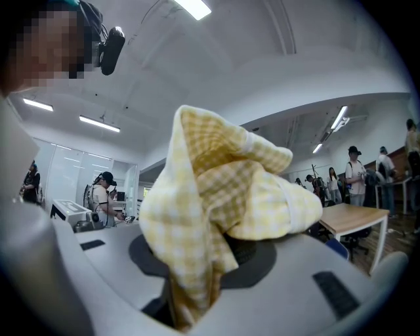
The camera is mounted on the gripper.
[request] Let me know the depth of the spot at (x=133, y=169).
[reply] 3.29 metres
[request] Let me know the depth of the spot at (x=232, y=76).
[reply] 1.55 metres
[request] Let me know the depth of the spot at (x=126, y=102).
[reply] 2.03 metres
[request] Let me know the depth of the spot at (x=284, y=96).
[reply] 0.96 metres
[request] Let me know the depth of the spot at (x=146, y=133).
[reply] 3.37 metres
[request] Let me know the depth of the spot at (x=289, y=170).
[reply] 4.22 metres
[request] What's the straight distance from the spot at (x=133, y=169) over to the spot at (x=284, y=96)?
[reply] 4.59 metres
